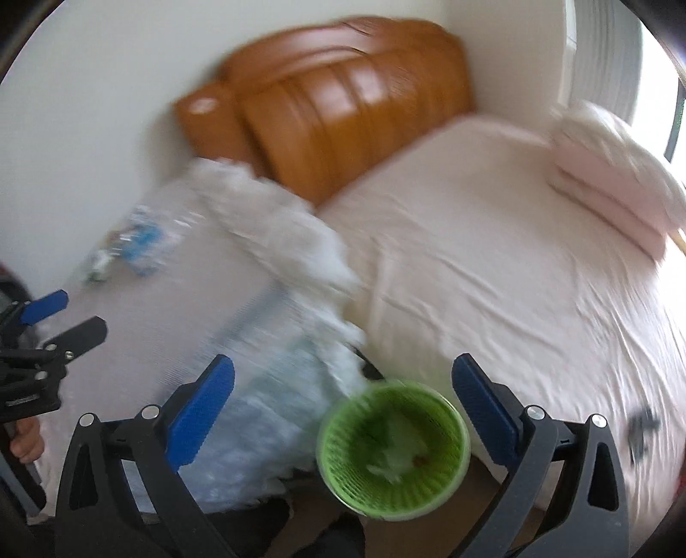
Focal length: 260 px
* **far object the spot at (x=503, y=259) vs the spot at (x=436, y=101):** The spot at (x=436, y=101).
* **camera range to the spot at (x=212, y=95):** 0.474m.
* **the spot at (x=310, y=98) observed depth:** 0.623m.
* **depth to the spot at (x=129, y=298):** 0.324m.
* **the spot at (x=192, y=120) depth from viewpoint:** 0.477m.
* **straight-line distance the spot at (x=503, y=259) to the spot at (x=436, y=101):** 0.831m.
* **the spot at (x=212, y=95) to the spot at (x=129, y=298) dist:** 0.512m.
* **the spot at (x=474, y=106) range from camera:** 1.183m.
